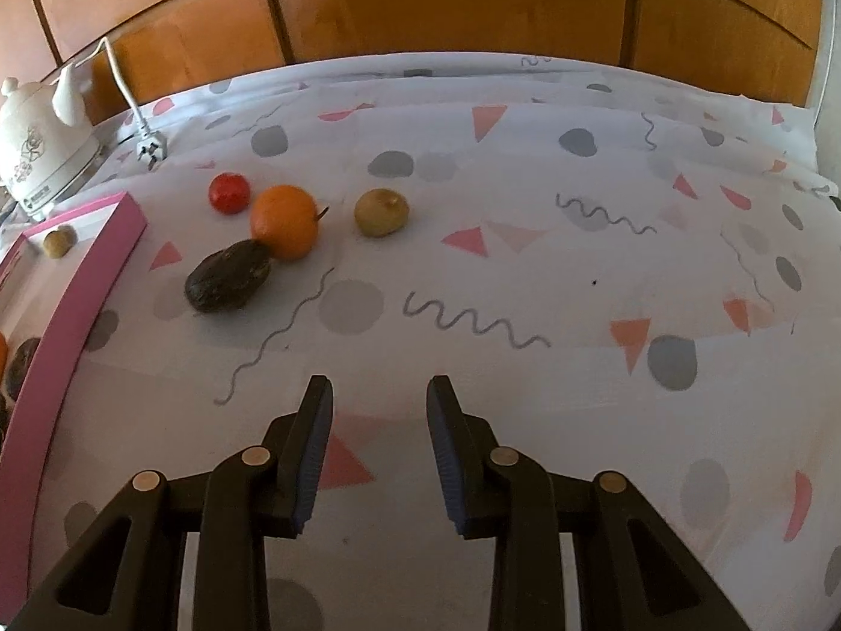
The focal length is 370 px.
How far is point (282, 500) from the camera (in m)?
0.066
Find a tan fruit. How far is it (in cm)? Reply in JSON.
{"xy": [381, 212], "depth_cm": 18.9}
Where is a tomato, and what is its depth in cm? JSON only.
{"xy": [229, 192], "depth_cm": 21.8}
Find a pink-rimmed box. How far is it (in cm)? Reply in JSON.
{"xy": [86, 277], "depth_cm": 17.3}
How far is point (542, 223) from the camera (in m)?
0.190
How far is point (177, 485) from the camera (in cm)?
6.8
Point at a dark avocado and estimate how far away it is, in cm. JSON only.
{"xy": [228, 277], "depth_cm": 15.0}
